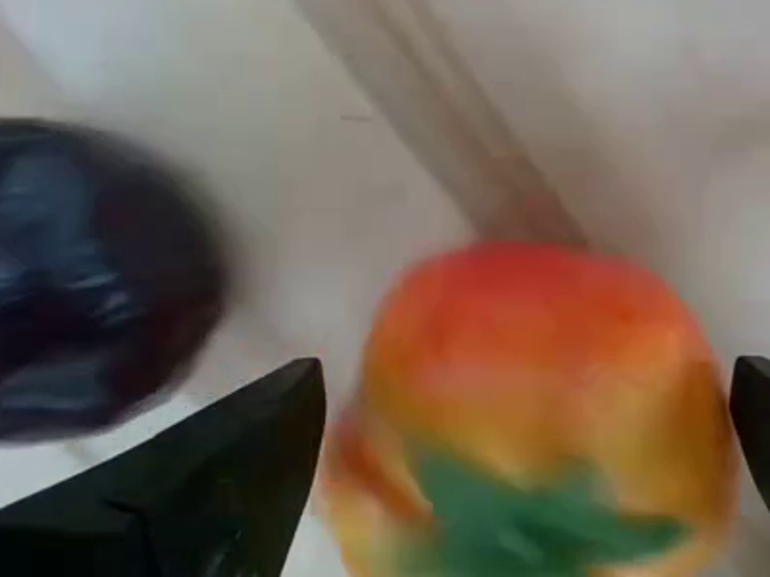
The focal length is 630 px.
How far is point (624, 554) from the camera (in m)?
0.101
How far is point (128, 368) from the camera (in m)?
0.112
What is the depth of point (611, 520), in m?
0.100
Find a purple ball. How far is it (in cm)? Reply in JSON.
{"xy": [22, 268], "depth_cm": 9.8}
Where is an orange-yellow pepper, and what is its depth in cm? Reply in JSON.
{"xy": [534, 420], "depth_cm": 10.0}
